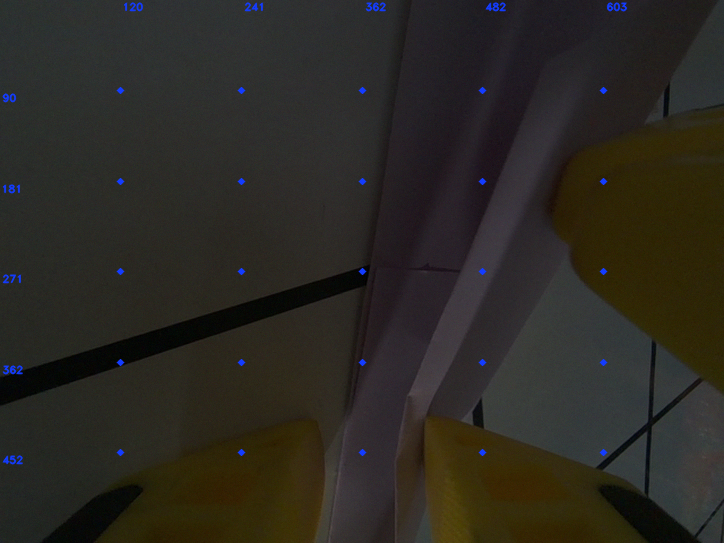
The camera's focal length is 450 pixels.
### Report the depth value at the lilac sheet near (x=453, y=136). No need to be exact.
98 millimetres, roughly.

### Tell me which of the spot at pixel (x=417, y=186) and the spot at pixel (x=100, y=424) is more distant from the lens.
The spot at pixel (x=417, y=186) is farther.

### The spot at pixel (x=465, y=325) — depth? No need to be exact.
It's roughly 87 millimetres from the lens.

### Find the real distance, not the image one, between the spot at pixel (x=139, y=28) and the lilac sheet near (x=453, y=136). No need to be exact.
About 63 millimetres.

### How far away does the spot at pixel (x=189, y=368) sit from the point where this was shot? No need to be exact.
About 74 millimetres from the camera.

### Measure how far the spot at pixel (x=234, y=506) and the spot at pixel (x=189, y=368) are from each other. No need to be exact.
Just about 24 millimetres.

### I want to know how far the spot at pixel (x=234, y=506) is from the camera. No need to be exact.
Estimated at 60 millimetres.

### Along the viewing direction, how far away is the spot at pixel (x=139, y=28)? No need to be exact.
63 millimetres, roughly.

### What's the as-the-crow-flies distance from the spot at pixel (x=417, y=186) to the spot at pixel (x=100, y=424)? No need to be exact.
I'd say 72 millimetres.

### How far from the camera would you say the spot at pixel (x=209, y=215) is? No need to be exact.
The camera is 72 millimetres from the spot at pixel (x=209, y=215).

